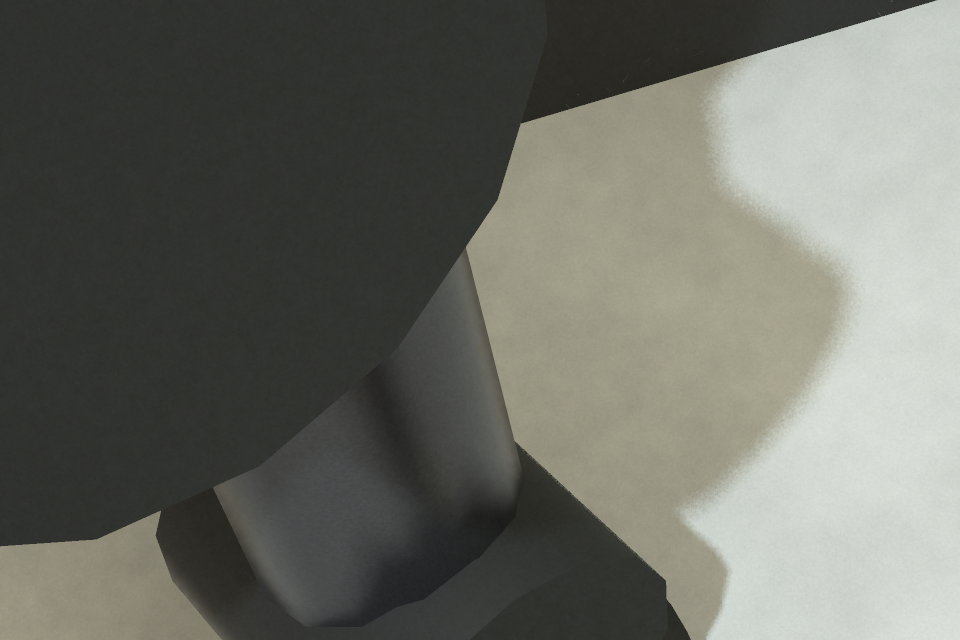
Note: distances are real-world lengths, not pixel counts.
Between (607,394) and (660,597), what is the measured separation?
17.8 centimetres

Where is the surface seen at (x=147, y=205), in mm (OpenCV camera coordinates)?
(-30, -10, 167)

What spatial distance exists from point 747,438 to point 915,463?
53mm

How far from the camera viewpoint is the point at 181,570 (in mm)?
460

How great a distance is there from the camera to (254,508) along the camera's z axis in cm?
38.4

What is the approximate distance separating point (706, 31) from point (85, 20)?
532 millimetres

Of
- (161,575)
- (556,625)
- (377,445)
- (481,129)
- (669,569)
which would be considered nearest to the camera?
(481,129)

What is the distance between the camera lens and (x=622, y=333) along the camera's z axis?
0.628 m

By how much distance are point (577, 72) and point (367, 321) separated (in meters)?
0.488

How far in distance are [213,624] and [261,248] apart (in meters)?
0.298

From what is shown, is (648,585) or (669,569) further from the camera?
(669,569)

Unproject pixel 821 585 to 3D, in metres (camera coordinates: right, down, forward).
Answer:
(0.102, 0.079, 0.559)

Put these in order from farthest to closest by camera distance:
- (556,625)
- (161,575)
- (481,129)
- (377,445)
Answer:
1. (161,575)
2. (556,625)
3. (377,445)
4. (481,129)

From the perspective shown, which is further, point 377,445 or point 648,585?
point 648,585

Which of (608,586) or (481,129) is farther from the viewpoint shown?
(608,586)

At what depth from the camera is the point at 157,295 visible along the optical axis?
17.5 centimetres

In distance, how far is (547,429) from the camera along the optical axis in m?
0.616

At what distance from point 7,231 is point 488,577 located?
0.258m

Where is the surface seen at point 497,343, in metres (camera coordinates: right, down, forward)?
(0.006, 0.008, 0.640)

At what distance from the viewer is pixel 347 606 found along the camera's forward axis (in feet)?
1.332

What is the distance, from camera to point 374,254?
19.1cm

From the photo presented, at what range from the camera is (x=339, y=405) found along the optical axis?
35.3cm

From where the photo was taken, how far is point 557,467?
1.991 feet
